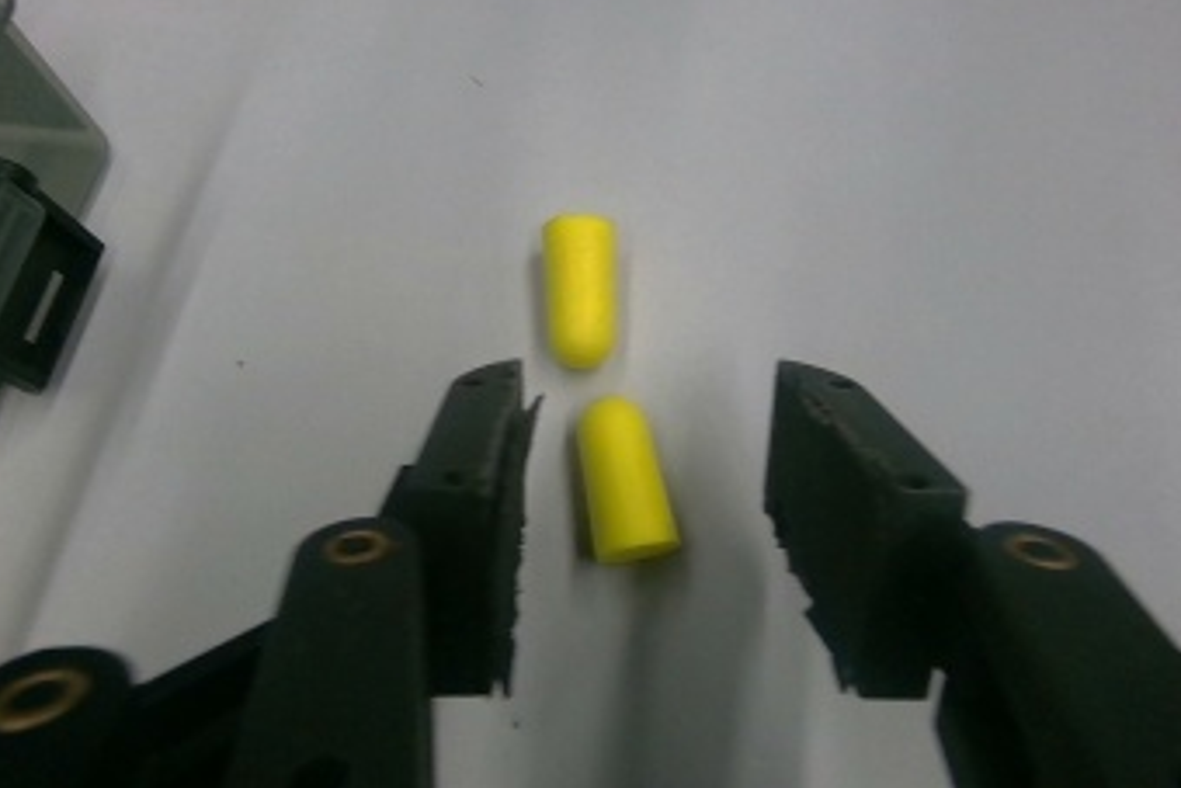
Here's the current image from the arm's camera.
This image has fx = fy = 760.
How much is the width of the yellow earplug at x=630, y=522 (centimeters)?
1.1 centimeters
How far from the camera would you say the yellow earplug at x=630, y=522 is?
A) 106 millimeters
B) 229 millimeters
A
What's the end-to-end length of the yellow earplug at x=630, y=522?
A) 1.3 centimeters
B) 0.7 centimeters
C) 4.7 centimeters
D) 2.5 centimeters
D
